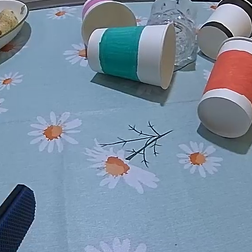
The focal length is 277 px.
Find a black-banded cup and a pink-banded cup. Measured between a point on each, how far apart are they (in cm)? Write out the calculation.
Black-banded cup: pixel (228, 26), depth ≈ 35.0 cm
Pink-banded cup: pixel (106, 16), depth ≈ 34.1 cm
Gap across the image ≈ 16.4 cm
Depth gap = 35.0 − 34.1 = 0.9 cm
Distance = √(gap across the image² + depth gap²) = √(16.4² + 0.9²) = 16.4 cm
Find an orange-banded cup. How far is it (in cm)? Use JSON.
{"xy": [236, 89], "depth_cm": 24.3}
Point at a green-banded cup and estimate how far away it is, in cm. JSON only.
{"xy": [132, 56], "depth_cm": 29.0}
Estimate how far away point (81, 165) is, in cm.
24.1
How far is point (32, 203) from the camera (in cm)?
10.5
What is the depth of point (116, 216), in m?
0.207
